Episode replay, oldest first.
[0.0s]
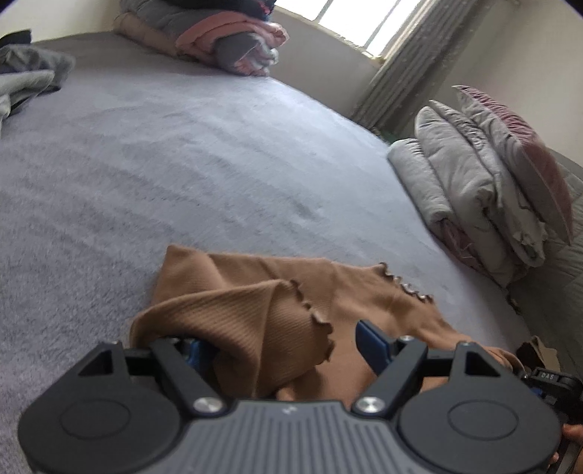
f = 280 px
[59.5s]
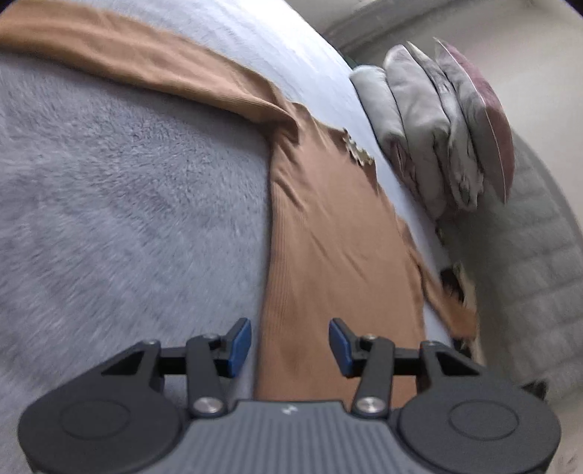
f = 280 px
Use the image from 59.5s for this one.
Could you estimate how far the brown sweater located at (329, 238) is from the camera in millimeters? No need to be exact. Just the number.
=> 269
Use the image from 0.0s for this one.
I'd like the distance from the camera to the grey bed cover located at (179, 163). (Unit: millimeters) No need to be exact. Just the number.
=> 340
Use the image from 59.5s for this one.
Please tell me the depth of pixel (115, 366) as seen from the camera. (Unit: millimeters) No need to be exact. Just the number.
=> 70
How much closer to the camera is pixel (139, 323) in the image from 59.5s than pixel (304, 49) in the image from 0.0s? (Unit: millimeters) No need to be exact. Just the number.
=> 1833
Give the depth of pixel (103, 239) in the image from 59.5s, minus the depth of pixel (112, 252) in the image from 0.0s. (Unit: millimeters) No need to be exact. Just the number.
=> -90
